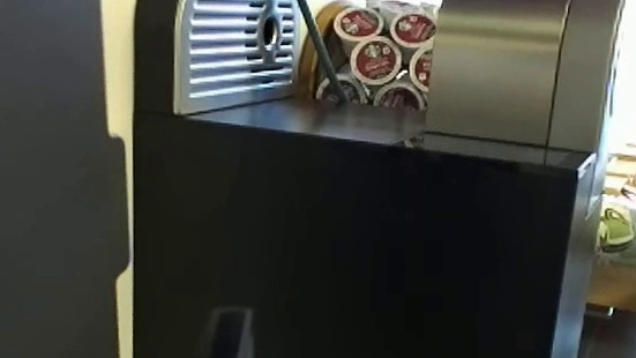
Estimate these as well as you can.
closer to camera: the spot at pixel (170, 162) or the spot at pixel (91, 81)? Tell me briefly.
Closer: the spot at pixel (91, 81)
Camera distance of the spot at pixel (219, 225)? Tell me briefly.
Maybe 63.2 centimetres.
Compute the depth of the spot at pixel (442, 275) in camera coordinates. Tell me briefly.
About 56.6 centimetres from the camera.
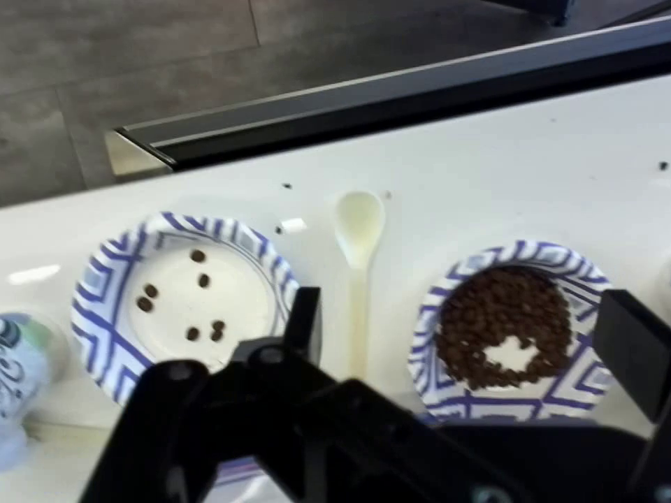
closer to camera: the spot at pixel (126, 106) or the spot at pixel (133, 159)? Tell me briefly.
Closer: the spot at pixel (133, 159)
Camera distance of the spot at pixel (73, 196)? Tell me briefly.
Maybe 36.4 centimetres.
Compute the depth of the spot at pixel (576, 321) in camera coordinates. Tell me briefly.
About 36.3 centimetres from the camera.
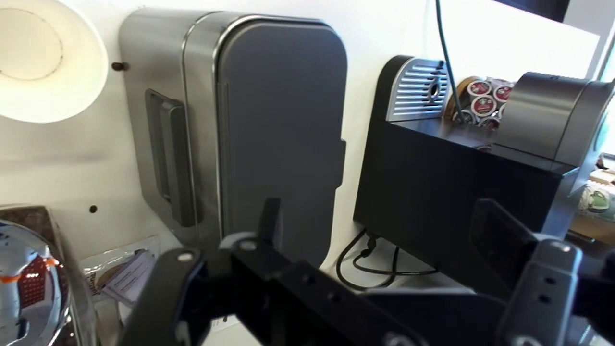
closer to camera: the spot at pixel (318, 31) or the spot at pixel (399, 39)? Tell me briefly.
Closer: the spot at pixel (318, 31)
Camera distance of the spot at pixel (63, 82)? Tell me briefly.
Maybe 30.6 centimetres.
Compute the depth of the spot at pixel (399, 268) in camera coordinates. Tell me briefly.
About 82.0 centimetres from the camera.
